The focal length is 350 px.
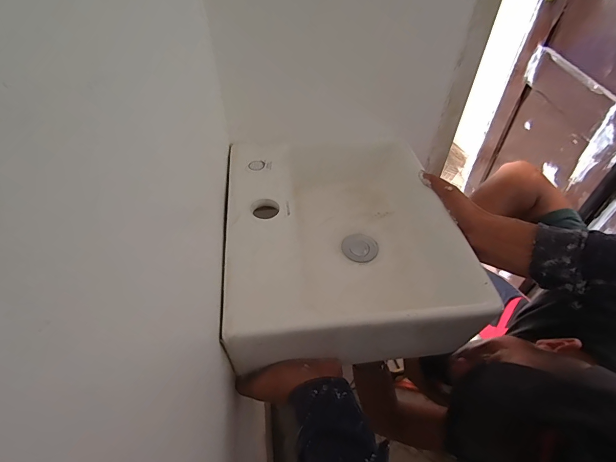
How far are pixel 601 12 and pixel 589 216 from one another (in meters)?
0.58

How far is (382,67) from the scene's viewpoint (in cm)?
58.7

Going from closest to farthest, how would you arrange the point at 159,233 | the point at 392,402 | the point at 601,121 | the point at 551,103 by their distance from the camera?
the point at 159,233, the point at 392,402, the point at 601,121, the point at 551,103

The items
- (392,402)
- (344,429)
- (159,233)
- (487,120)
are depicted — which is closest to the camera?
(344,429)

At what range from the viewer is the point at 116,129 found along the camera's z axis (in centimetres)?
43.3

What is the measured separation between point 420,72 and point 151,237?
1.582ft

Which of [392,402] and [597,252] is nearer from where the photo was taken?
[597,252]

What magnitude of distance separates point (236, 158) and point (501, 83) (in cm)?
131.0

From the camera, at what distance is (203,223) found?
481 millimetres

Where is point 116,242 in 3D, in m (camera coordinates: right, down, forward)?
(-0.238, 0.014, 0.433)

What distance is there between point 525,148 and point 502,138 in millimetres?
137

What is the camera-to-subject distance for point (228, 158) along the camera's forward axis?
0.53 metres

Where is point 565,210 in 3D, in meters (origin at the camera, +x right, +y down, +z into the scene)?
(0.459, -0.037, 0.622)

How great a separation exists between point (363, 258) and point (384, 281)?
0.06 metres

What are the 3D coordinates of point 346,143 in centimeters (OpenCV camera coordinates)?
(6.4, -14.5, 58.1)

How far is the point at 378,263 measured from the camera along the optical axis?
498mm

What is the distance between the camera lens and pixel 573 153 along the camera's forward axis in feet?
3.47

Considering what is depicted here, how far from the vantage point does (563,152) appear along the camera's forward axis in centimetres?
110.3

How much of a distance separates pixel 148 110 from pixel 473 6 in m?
0.46

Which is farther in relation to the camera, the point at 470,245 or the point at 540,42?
the point at 540,42

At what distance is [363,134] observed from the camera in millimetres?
672

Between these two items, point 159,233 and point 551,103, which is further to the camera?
point 551,103

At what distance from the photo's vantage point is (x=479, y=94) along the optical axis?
157.2cm
